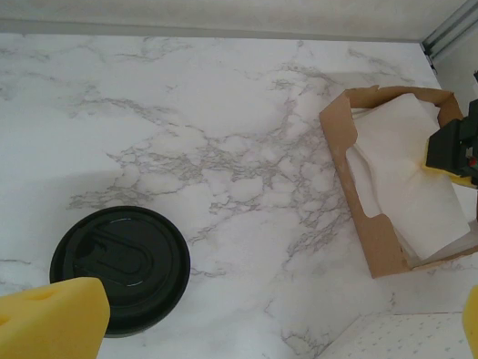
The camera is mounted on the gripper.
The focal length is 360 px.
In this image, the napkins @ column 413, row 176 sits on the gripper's right.
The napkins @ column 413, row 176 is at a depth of 41.6cm.
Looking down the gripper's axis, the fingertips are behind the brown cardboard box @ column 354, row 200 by 27.7cm.
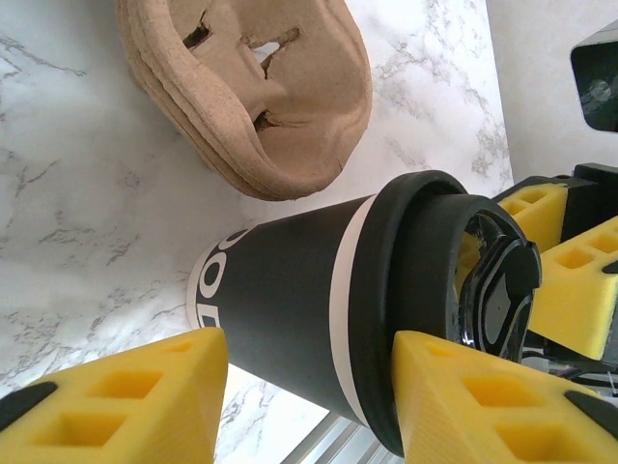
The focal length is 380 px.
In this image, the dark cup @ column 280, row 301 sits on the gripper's left.
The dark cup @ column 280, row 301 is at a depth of 12.8cm.
